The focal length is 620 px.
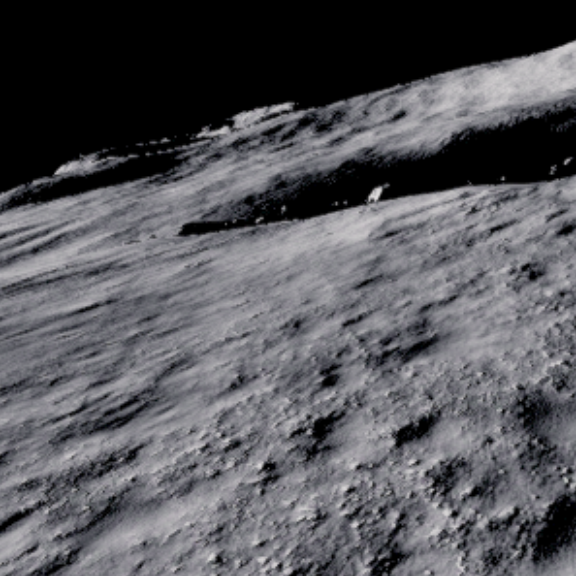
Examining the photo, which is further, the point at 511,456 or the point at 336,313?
the point at 336,313

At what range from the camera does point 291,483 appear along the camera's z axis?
5.68 m

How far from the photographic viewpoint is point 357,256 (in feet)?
49.2

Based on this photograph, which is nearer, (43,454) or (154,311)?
(43,454)

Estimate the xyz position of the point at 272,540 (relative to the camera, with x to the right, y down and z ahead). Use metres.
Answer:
(-0.10, 1.96, 4.95)

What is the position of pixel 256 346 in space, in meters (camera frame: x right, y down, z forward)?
(-0.46, 0.92, 10.05)

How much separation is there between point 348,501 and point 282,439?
151 centimetres

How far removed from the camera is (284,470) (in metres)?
5.95

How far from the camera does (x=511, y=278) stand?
1038 centimetres

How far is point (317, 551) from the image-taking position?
468 centimetres

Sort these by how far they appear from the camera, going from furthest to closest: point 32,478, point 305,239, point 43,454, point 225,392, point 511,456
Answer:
point 305,239, point 225,392, point 43,454, point 32,478, point 511,456

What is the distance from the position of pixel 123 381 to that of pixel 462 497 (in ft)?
21.2

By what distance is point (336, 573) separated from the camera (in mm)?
4393

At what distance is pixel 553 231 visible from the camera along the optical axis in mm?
12478

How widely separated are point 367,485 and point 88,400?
215 inches

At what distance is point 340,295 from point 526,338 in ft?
14.9

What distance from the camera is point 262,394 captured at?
806cm

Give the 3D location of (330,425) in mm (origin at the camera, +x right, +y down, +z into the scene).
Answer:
(477, 1458, 6646)

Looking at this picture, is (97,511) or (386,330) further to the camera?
(386,330)

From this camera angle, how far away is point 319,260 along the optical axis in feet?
51.4

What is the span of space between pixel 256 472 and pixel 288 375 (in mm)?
2588

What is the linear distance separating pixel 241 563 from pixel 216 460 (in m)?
1.80

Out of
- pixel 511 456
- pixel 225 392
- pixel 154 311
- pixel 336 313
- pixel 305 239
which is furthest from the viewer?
pixel 305 239
